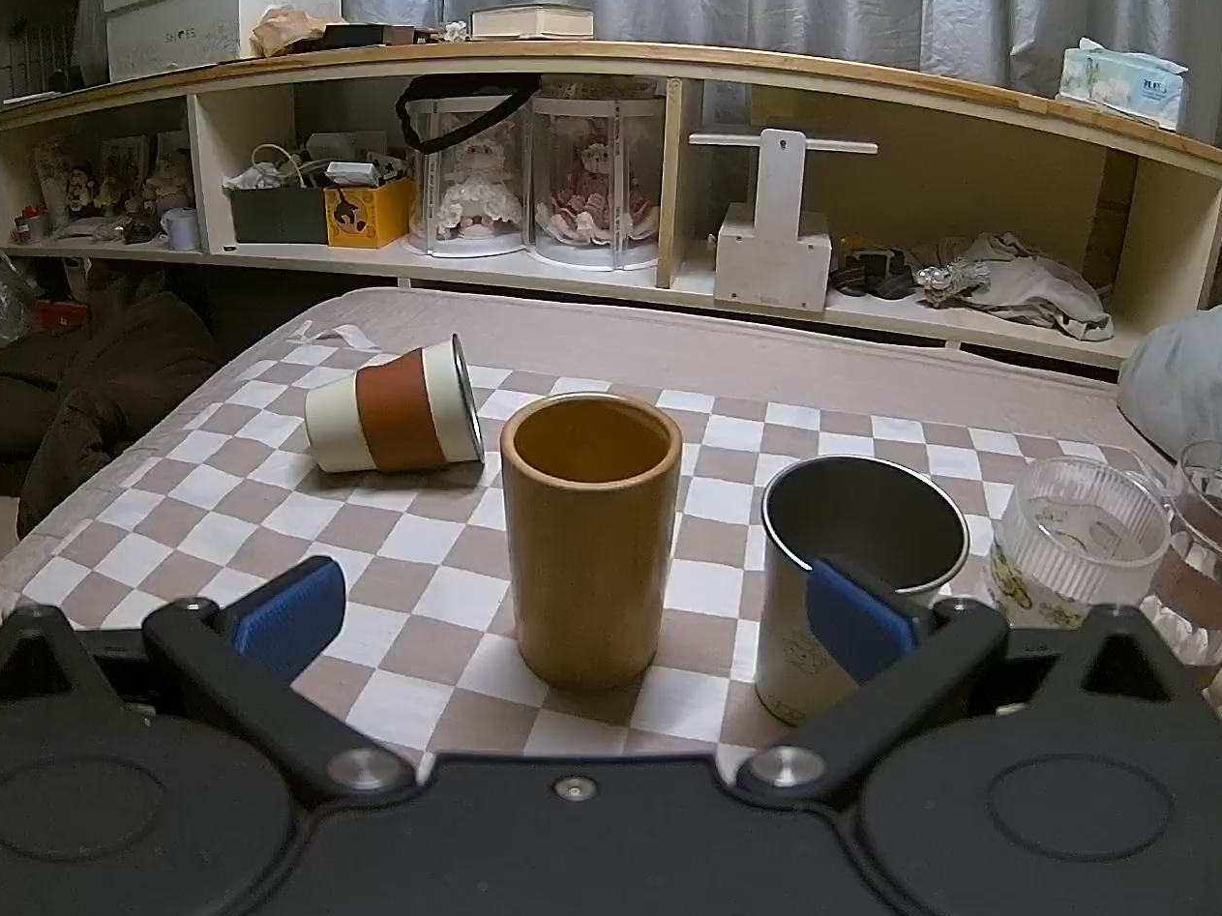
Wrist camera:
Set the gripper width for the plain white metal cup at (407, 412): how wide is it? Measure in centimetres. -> 6.8 cm
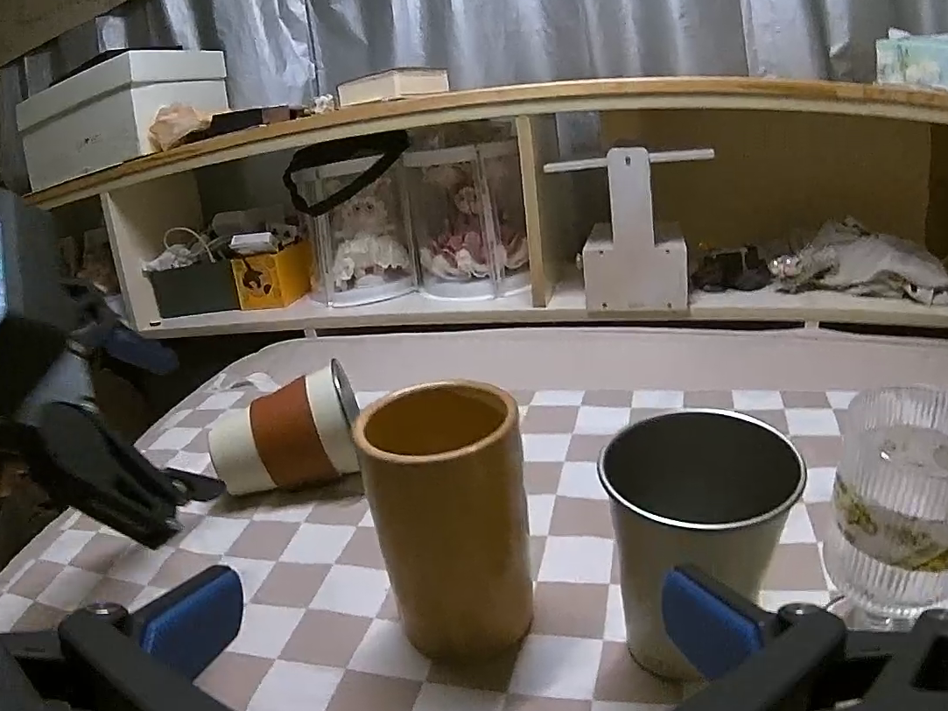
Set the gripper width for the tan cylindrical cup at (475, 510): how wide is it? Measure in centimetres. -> 6.6 cm
